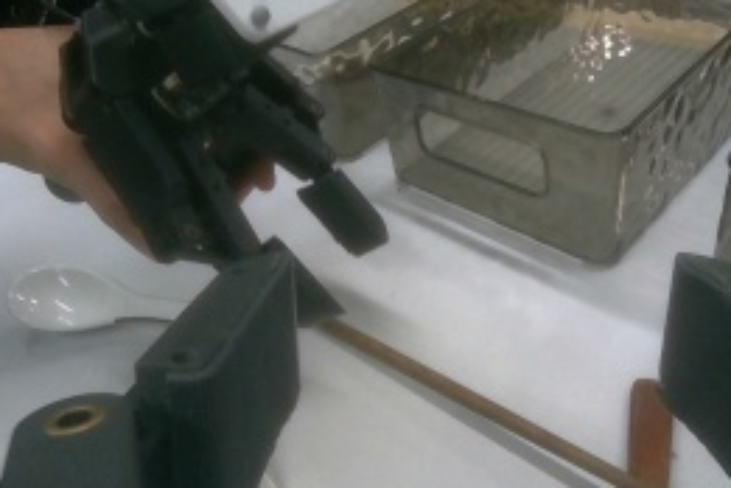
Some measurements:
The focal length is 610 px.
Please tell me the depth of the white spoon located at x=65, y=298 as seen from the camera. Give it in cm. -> Roughly 32.5 centimeters.
